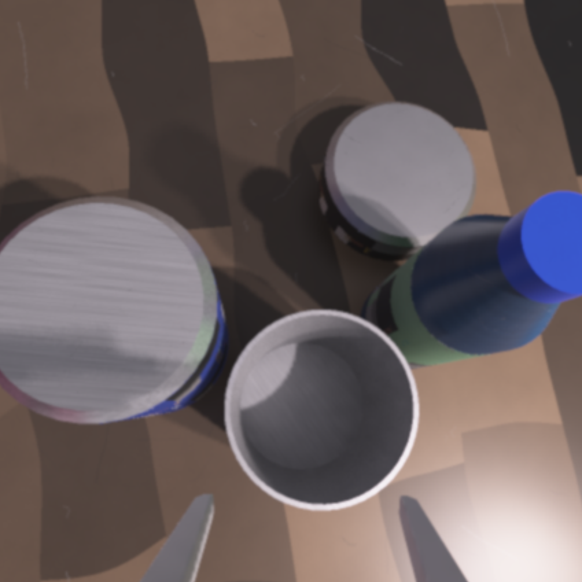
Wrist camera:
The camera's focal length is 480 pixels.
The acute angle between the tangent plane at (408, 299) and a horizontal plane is 90°.
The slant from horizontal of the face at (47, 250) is 0°.
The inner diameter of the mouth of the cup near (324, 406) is 71 mm.
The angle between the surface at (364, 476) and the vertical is 2°.
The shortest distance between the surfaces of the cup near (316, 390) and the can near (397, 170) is 56 mm.
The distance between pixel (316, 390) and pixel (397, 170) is 125 mm.
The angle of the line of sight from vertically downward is 14°.
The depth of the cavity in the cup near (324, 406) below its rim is 74 mm.
